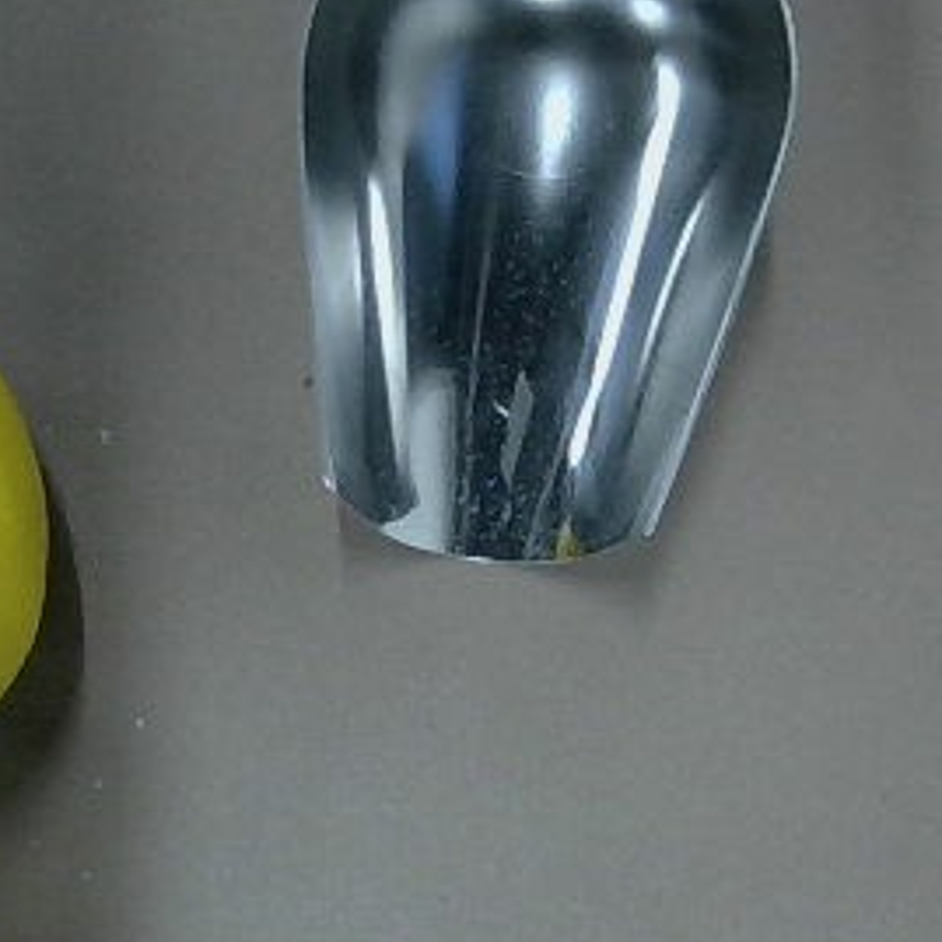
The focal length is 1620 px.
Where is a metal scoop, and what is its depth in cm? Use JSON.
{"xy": [548, 64], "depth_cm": 32.2}
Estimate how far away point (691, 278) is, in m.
0.334
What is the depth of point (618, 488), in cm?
34.5
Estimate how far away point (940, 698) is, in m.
0.366
